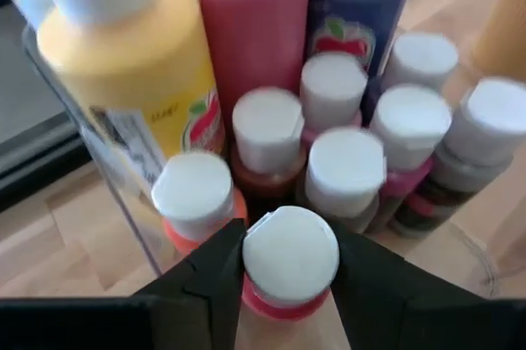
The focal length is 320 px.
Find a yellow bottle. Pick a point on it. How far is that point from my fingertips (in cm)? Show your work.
Where the fingertips would meet: at (285, 234), depth ≈ 11.0 cm
Yellow bottle: at (124, 47), depth ≈ 9.0 cm
Ahead = object depth - fingertip depth = 9.0 - 11.0 = -2.0 cm
Right of the fingertips ≈ -4.8 cm
Down from the fingertips ≈ -5.7 cm
Total distance = √(ahead² + right² + down²) = √((-2.0)² + (-4.8)² + (-5.7)²) = 7.7 cm
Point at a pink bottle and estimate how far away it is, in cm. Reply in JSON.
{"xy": [254, 27], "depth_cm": 11.4}
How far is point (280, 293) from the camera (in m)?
0.085
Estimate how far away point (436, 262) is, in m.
0.195
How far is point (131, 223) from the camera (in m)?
0.216
